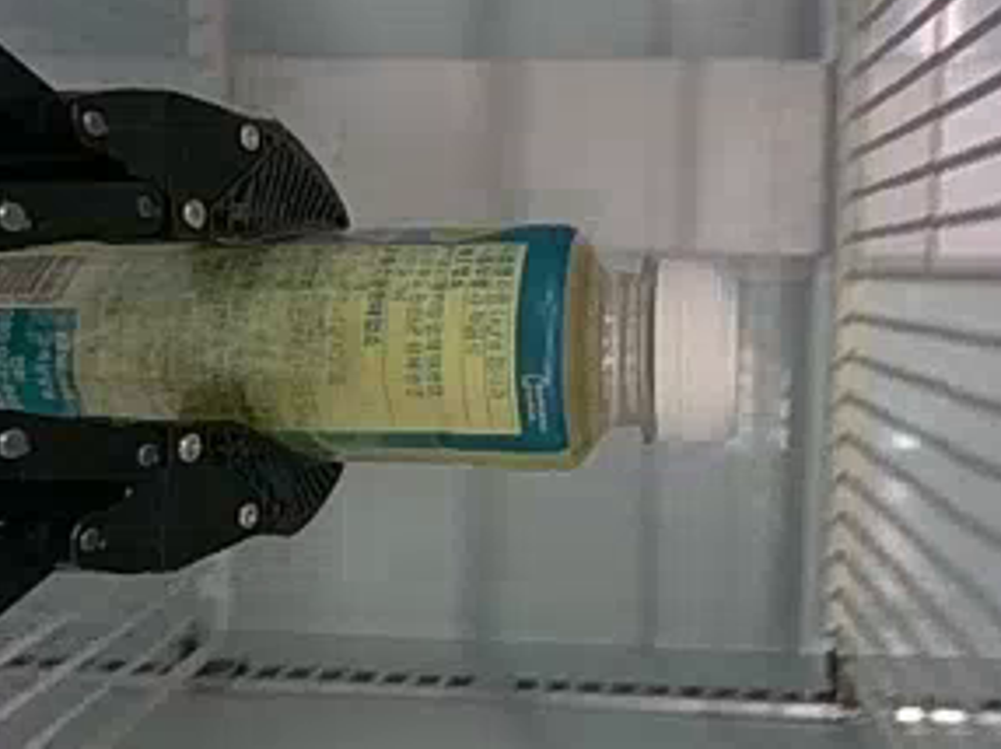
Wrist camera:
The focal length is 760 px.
**Question:** How wide should I open the fingers to get around the white cap? [millimetres] A rough figure will do.
**Answer:** 16 millimeters.

**Question:** length the white cap please
[millimetres] A rough figure will do.
**Answer:** 37 millimeters.

